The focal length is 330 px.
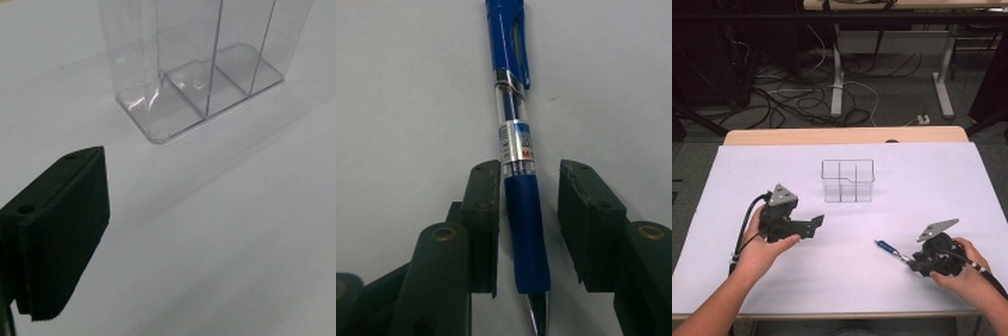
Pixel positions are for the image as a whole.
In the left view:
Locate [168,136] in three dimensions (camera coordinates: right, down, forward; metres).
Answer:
(0.001, -0.021, 0.227)

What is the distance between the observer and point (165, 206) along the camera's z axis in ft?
0.654

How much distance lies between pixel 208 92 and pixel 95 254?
0.119 meters

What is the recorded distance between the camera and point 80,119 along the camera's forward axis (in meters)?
0.239

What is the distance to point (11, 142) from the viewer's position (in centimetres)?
22.9

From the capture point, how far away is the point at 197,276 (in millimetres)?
176

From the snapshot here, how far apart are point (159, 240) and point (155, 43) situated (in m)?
0.104

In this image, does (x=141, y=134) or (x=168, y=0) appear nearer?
(x=168, y=0)

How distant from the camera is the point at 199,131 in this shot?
232mm

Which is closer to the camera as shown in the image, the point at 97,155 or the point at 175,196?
the point at 97,155

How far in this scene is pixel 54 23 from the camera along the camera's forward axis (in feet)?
0.990

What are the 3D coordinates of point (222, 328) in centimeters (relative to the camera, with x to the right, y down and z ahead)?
(2.7, 7.9, 16.1)

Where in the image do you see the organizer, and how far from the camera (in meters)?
(201, 49), 0.180 meters

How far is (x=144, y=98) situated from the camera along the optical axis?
196 mm

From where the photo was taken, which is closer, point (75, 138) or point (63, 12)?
point (75, 138)

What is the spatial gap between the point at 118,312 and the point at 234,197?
90 millimetres

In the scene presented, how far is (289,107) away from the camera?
9.61 inches

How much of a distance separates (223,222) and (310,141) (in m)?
0.092
